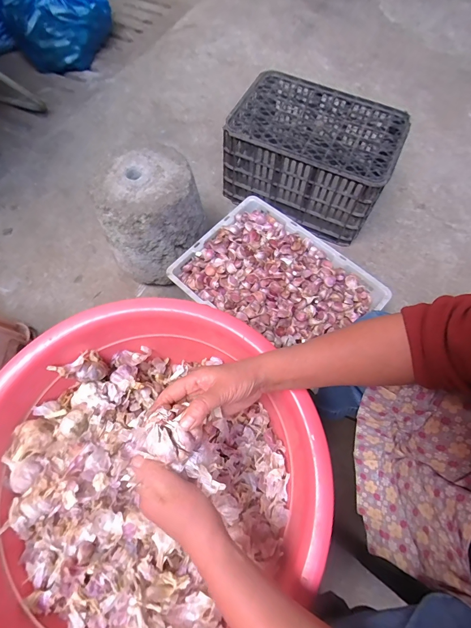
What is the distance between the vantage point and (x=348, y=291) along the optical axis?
85.4 centimetres

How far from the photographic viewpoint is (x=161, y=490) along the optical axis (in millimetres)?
324

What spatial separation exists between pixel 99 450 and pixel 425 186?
4.525 feet

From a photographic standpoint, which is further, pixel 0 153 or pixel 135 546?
pixel 0 153

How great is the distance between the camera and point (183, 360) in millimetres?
621

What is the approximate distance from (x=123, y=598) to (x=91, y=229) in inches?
38.95

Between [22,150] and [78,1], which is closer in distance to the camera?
[22,150]

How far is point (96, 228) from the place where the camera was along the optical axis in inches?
42.46

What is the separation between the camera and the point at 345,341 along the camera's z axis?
401 mm

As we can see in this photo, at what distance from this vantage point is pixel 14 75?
150.2 cm

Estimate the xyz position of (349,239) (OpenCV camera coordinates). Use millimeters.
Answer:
(372, -244, 1070)

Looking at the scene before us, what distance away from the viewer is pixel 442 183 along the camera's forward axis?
1251 mm

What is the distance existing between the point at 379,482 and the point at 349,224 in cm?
73.5

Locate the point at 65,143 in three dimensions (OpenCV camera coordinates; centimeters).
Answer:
(-63.2, -63.4, 121.7)

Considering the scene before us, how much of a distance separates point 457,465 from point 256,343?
0.310 metres

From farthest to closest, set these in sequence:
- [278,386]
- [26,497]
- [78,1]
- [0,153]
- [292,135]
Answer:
[78,1] > [0,153] > [292,135] > [26,497] > [278,386]

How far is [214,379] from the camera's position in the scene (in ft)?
1.262

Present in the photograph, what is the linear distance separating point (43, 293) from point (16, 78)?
1206mm

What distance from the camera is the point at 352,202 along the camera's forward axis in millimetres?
943

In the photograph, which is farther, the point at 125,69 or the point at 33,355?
the point at 125,69

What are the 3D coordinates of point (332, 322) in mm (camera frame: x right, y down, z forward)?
(239, 20, 804)

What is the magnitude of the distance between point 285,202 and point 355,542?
93.4 cm

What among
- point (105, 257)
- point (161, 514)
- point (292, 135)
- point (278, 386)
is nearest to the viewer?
point (161, 514)
